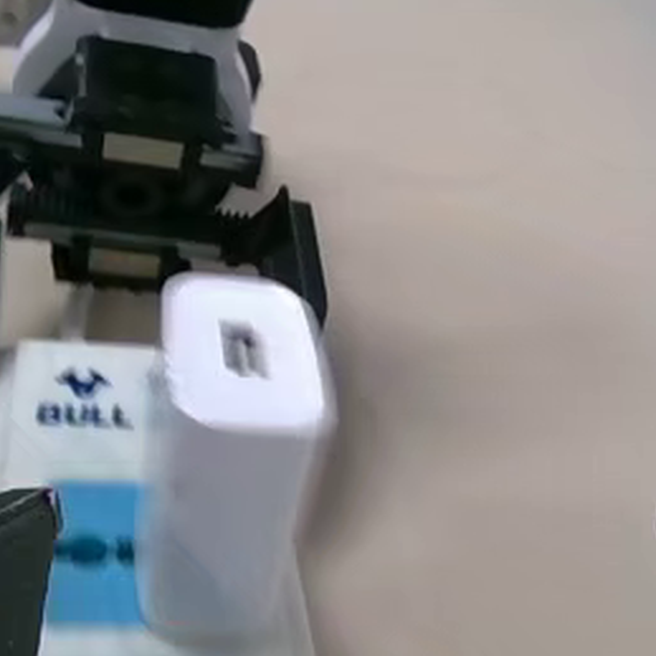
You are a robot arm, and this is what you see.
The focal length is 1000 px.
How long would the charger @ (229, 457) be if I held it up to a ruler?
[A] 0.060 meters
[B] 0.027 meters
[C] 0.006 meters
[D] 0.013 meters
A
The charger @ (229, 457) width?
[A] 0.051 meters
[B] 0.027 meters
B
